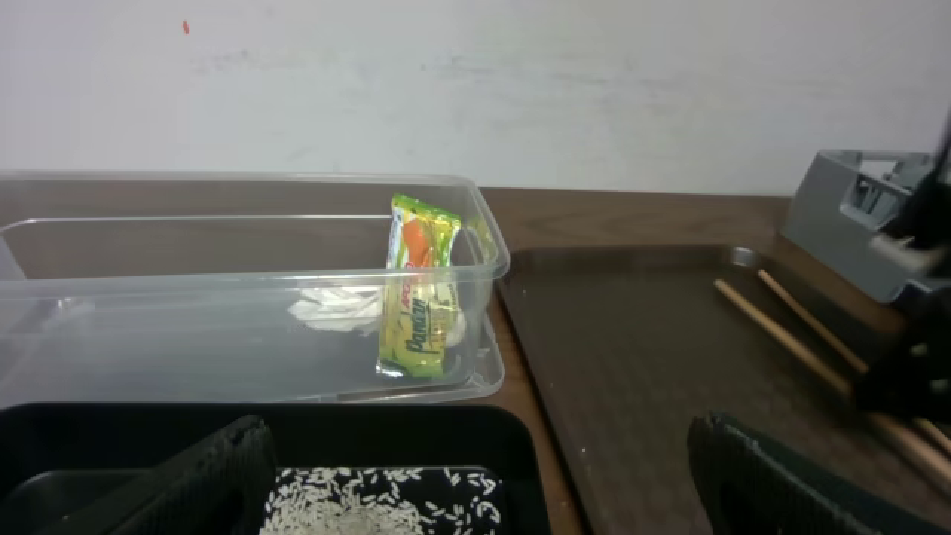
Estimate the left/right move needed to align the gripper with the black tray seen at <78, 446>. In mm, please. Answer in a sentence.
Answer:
The horizontal offset in the image from the tool tip to the black tray seen at <78, 446> is 202 millimetres left.
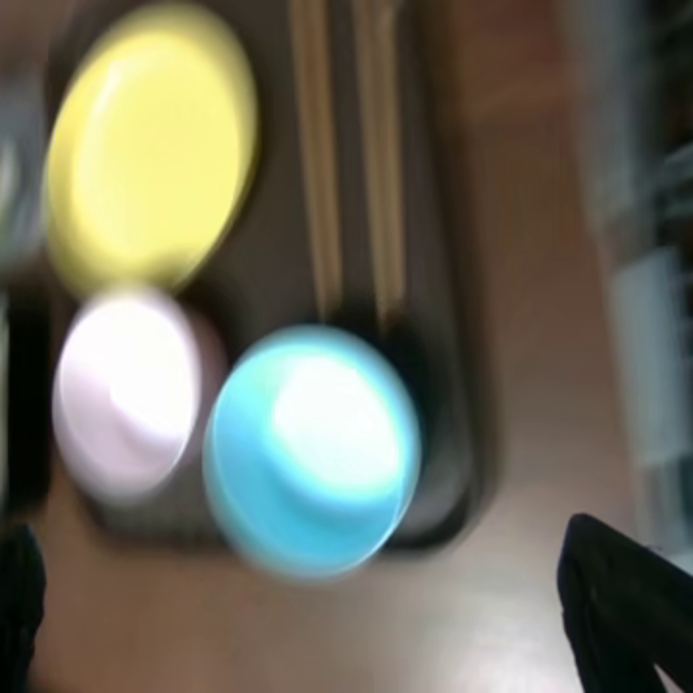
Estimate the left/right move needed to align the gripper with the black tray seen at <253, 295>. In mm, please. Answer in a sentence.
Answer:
The horizontal offset in the image from the tool tip to the black tray seen at <253, 295> is 24 millimetres left.
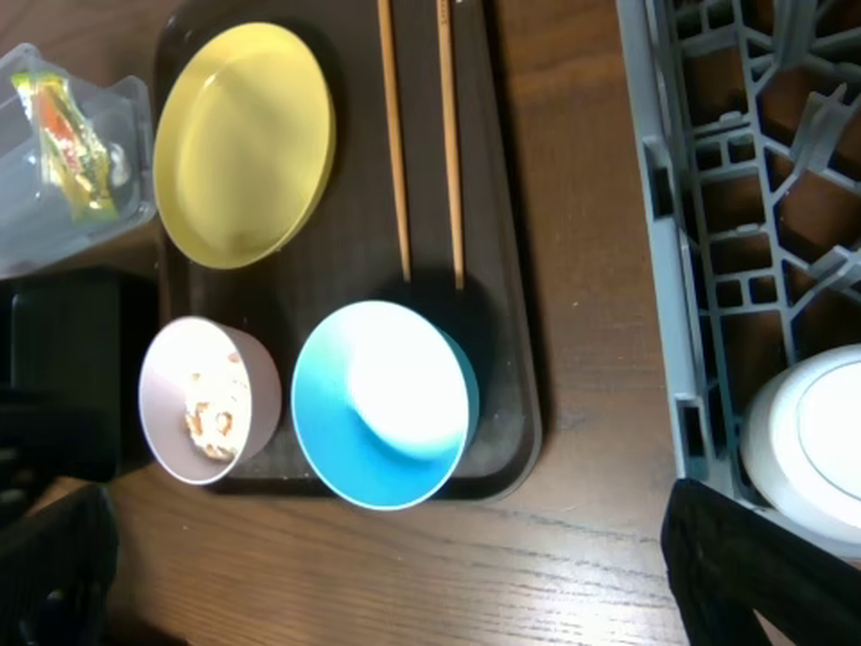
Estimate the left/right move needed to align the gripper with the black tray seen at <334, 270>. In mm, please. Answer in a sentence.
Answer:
The horizontal offset in the image from the tool tip to the black tray seen at <334, 270> is 33 millimetres left.
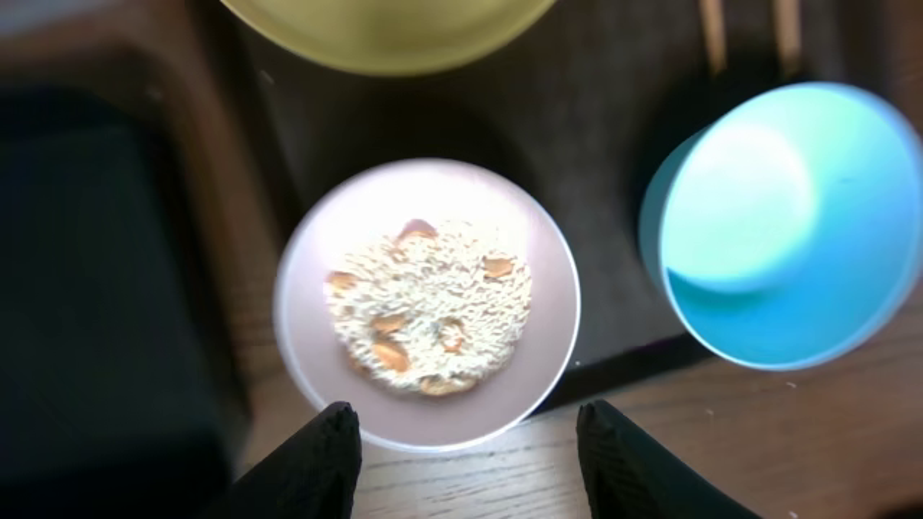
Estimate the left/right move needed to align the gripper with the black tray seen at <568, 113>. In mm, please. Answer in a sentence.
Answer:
The horizontal offset in the image from the tool tip to the black tray seen at <568, 113> is 49 millimetres right.
